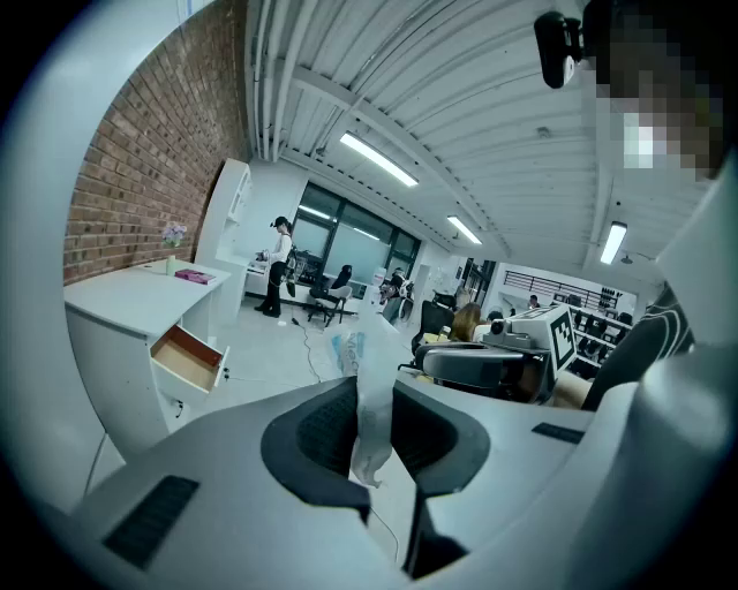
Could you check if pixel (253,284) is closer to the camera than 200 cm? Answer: no
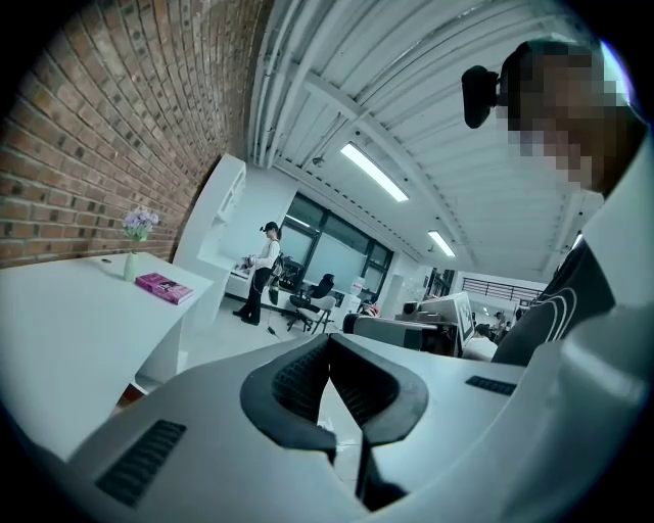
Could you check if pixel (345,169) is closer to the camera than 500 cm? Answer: yes
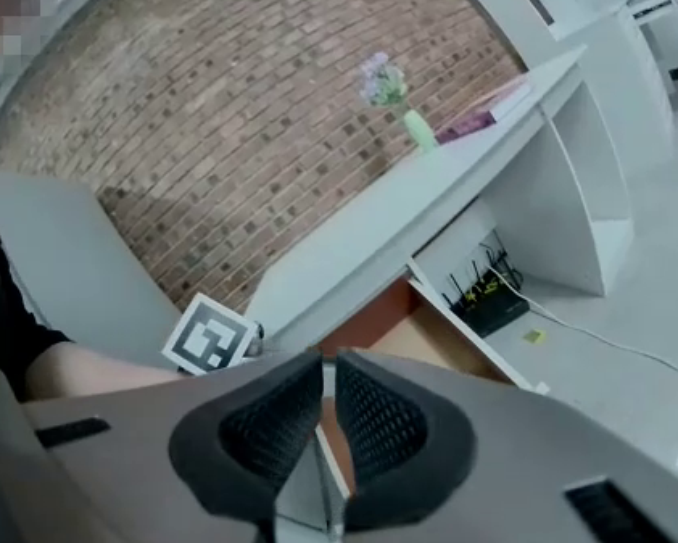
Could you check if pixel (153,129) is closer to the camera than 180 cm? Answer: yes
